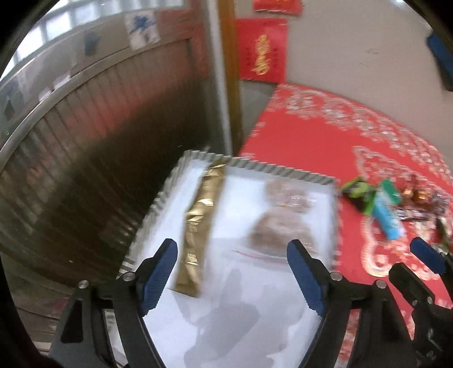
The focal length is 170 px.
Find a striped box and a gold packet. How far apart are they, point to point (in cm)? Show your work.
Striped box: pixel (255, 166), depth ≈ 23.7 cm
Gold packet: pixel (200, 224), depth ≈ 20.0 cm
Difference across the image ≈ 10.2 cm
Depth difference = 23.7 − 20.0 = 3.7 cm
Total distance = √(difference across the image² + depth difference²) = √(10.2² + 3.7²) = 10.9 cm
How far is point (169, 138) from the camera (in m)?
0.416
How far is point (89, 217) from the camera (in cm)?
24.2
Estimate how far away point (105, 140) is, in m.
0.240
